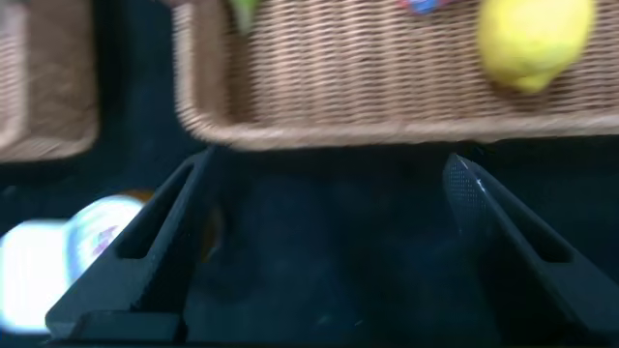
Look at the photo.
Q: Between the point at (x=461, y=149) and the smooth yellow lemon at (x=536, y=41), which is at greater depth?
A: The farther one is the point at (x=461, y=149).
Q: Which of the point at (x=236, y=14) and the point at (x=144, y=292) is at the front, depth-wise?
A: It's the point at (x=144, y=292).
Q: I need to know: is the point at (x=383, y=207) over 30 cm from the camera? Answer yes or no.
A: No
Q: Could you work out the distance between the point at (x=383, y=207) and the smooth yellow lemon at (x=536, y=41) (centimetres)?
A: Around 14.7 cm, point to point.
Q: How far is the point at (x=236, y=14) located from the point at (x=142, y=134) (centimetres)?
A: Roughly 12.8 cm.
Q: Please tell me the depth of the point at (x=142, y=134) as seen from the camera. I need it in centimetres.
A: Its depth is about 26.8 cm.
